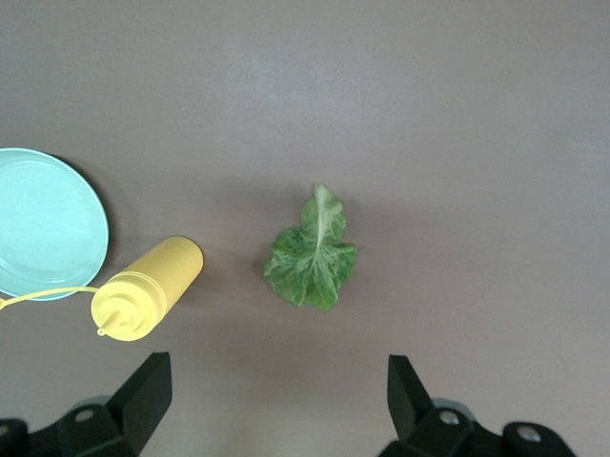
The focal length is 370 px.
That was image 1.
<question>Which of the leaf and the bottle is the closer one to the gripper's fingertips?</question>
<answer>bottle</answer>
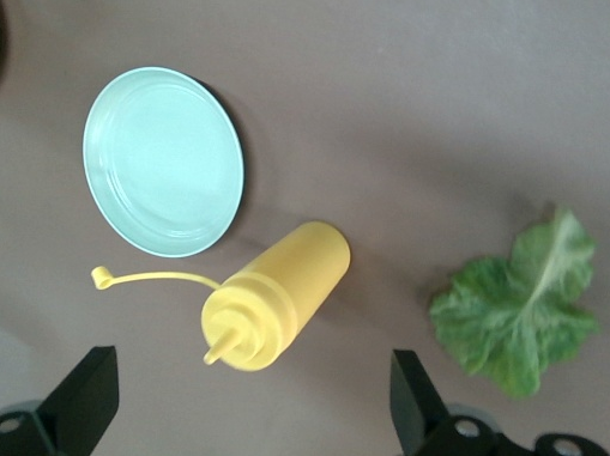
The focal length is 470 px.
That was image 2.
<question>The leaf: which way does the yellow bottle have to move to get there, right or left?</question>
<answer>right</answer>
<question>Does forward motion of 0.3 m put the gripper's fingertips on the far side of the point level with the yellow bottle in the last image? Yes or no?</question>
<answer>Yes.</answer>
